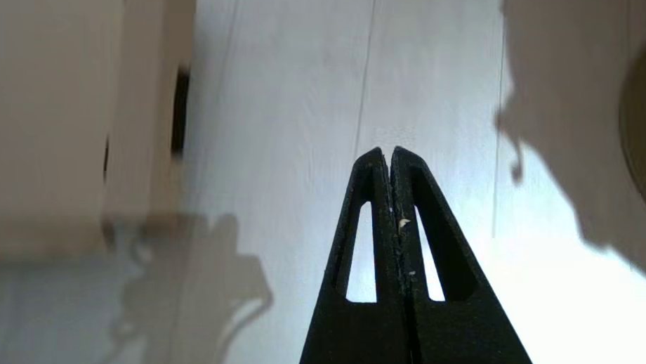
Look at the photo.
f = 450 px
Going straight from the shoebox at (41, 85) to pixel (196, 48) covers 23 cm.
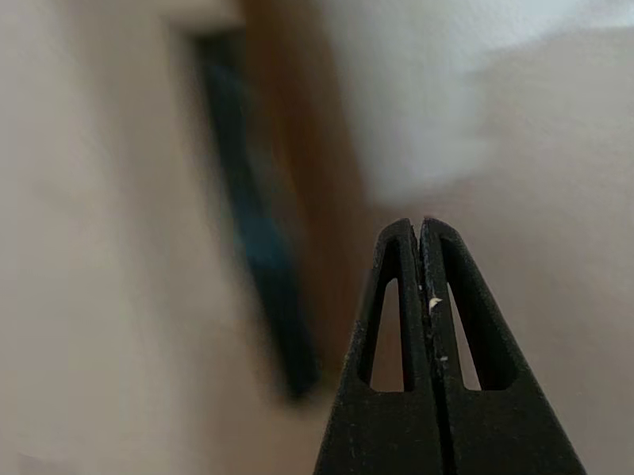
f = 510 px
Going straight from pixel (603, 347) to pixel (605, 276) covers 3 cm.
